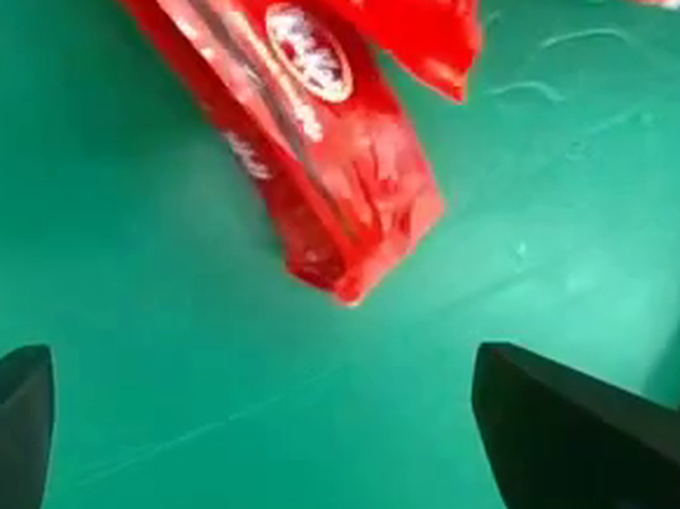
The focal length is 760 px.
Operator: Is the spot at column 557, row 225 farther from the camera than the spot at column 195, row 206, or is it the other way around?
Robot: The spot at column 557, row 225
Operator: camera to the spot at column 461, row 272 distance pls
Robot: 176 mm
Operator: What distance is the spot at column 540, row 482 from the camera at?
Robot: 95 mm
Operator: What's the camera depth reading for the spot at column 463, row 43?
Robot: 139 mm
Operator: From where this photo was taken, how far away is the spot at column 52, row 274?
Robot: 148 mm
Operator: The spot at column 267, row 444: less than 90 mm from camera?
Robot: No
